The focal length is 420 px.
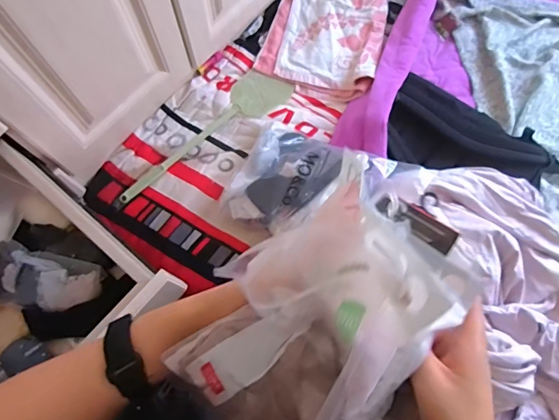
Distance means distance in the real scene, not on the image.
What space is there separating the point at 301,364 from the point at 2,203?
2.105 feet

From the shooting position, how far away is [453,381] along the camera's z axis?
31.5cm

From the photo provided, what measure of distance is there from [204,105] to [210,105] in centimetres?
1.2

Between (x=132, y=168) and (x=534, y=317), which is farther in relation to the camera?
(x=132, y=168)

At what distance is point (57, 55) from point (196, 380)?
62.3cm

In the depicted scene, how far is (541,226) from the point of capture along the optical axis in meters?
0.816

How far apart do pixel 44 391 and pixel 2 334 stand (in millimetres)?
469

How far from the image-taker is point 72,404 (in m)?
0.341

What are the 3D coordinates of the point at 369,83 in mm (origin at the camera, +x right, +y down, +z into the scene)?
(217, -306, 994)

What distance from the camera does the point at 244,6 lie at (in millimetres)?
959

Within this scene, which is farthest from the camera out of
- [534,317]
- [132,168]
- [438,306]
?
[132,168]

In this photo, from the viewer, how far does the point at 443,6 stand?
107.1 cm

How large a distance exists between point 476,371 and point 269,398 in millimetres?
156

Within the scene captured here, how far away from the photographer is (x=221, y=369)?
0.294 meters

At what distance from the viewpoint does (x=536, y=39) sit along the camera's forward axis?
106.7 cm

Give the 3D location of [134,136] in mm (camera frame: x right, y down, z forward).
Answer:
(-332, -174, 979)

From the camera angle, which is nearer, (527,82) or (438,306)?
(438,306)

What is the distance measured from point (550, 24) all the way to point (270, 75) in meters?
0.753

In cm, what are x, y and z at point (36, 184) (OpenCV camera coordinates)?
(-39.0, -4.4, 69.1)

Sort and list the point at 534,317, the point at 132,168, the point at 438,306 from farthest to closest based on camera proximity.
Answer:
1. the point at 132,168
2. the point at 534,317
3. the point at 438,306

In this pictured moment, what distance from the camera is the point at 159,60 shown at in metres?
0.861

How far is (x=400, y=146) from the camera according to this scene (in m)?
0.987

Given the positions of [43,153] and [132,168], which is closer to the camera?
[43,153]
